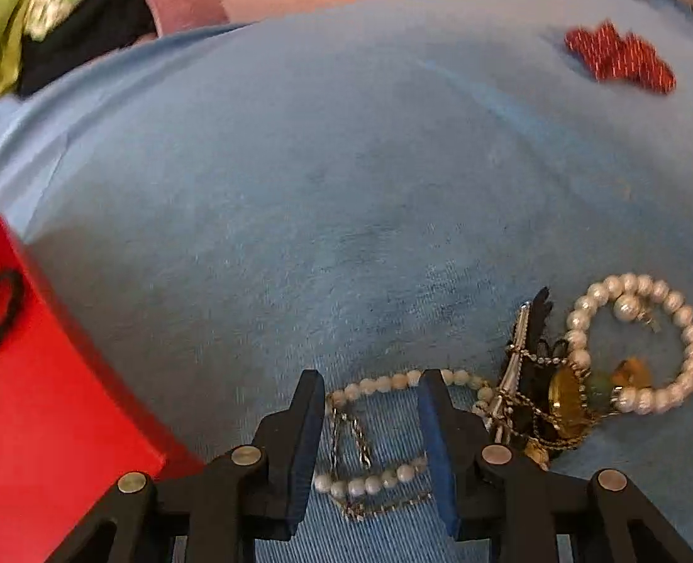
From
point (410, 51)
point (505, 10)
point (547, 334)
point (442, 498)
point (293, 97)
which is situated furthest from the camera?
point (505, 10)

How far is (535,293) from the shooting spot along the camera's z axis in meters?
0.145

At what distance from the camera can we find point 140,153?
245mm

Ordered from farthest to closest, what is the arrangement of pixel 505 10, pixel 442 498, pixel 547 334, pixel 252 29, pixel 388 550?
pixel 252 29 → pixel 505 10 → pixel 547 334 → pixel 388 550 → pixel 442 498

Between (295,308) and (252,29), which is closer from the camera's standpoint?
(295,308)

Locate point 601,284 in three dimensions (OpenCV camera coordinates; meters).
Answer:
(0.106, 0.001, 0.136)

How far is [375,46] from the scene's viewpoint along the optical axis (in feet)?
0.923

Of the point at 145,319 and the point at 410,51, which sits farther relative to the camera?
the point at 410,51

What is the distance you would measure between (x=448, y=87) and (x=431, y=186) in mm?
101

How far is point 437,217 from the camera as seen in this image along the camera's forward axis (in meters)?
0.173

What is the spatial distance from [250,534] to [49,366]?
0.543 ft

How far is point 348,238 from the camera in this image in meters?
0.173

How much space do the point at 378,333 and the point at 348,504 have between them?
0.065m

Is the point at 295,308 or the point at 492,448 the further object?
the point at 295,308

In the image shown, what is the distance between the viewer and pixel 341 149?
20.8cm

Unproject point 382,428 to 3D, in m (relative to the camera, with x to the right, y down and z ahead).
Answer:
(0.012, 0.051, 0.127)

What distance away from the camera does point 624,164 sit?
176 millimetres

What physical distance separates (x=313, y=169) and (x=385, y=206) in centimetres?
4.9

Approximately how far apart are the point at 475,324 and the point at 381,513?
78mm

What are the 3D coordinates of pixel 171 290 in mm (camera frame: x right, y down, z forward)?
(-84, 4, 173)

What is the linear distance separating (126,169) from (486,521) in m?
0.286

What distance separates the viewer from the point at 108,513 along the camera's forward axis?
5.6cm

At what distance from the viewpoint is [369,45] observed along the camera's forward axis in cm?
28.4
